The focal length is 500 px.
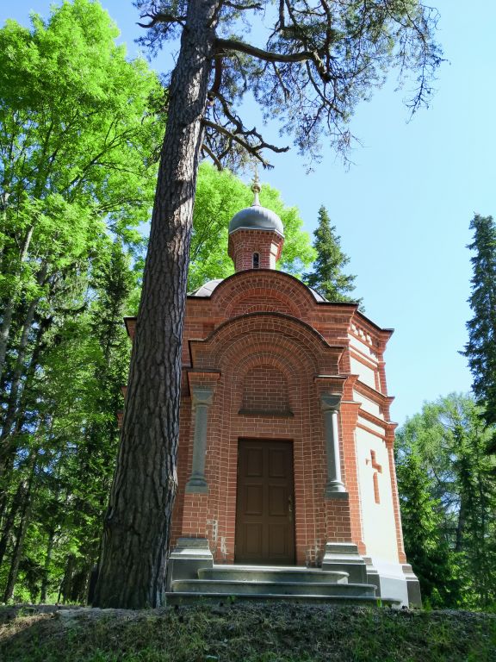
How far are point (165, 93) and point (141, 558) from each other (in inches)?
333

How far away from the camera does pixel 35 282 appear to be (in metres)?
11.3

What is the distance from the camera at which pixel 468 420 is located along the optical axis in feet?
97.1

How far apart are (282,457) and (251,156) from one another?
5.97 meters

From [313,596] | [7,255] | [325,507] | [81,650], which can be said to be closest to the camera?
[81,650]

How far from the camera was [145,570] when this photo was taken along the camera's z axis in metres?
4.41

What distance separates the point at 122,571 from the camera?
173 inches

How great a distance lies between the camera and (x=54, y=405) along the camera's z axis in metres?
12.5

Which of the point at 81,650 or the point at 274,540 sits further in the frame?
the point at 274,540

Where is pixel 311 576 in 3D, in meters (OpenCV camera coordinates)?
(0.94, 3.63, 7.39)

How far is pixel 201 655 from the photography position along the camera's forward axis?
3.40m

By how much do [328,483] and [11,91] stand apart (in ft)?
35.6

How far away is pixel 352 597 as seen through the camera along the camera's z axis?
664cm

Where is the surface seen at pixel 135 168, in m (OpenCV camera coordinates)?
(-3.02, -4.37, 13.41)

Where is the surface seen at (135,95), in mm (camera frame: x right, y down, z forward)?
(-2931, -6143, 13000)

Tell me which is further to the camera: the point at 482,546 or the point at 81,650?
the point at 482,546

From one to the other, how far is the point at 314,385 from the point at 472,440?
54.5 feet

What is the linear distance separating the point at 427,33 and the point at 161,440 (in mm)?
8034

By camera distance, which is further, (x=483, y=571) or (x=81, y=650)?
(x=483, y=571)

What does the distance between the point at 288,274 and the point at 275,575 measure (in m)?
5.97

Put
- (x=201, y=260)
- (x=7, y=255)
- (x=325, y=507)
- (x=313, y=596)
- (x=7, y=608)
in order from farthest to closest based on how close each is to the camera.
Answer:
(x=201, y=260) > (x=7, y=255) > (x=325, y=507) > (x=313, y=596) > (x=7, y=608)

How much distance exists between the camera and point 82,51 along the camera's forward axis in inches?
464

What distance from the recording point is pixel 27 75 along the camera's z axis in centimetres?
1126
